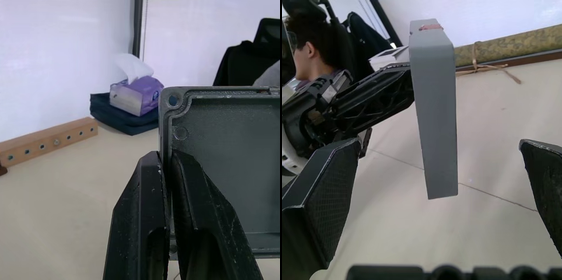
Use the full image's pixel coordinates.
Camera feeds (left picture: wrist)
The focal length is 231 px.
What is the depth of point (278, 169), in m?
0.11
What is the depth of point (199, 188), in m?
0.07
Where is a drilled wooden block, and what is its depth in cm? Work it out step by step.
Location: (44, 142)
Endpoints: (43, 130), (50, 151)
Span in the image = √((50 - 43)² + (151 - 130)²) = 22 px
Real span ≈ 4.4 cm
Distance = focal length × real span / span in the image = 231 × 4.4 / 22 = 46.2 cm
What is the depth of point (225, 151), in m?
0.11
